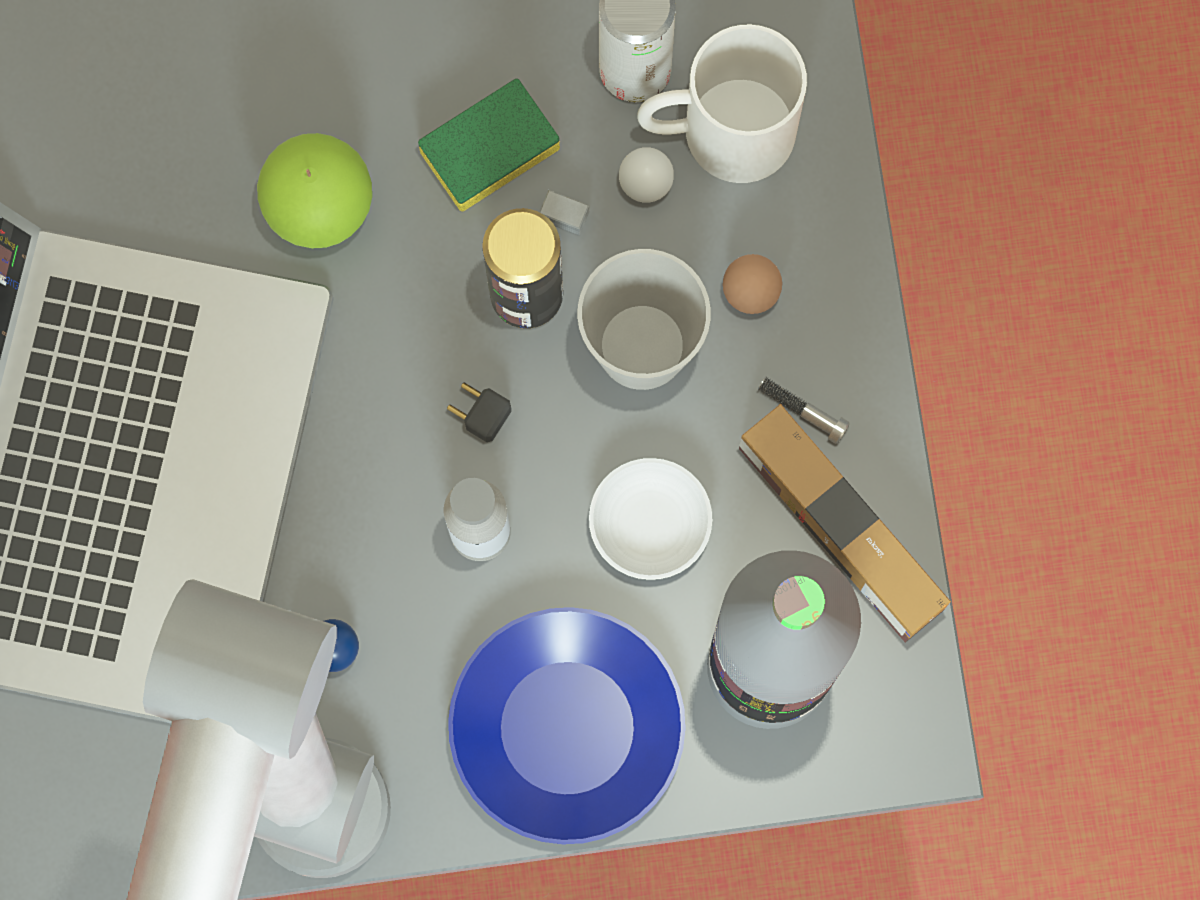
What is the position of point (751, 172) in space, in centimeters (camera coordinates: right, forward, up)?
(10.9, 202.5, 20.0)

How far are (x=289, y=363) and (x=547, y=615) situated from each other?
262 millimetres

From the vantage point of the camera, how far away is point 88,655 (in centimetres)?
196.7

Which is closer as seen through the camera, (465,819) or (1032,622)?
(465,819)

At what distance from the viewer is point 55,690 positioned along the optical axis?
196.3 centimetres

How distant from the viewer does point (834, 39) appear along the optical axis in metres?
2.071

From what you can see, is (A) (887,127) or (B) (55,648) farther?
(A) (887,127)

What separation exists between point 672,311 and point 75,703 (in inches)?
19.89

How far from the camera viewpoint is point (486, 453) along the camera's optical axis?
2.008 metres

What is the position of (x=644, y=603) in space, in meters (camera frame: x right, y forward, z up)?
(0.032, 1.986, -0.109)

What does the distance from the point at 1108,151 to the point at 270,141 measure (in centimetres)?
102.8

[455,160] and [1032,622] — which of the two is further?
[1032,622]

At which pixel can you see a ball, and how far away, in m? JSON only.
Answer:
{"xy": [646, 174], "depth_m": 2.009}

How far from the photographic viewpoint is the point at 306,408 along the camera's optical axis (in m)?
2.005

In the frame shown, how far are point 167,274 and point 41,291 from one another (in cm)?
9.1

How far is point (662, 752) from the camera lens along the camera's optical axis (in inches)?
76.70

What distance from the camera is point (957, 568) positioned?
2.680 m

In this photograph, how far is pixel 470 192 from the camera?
6.631 feet
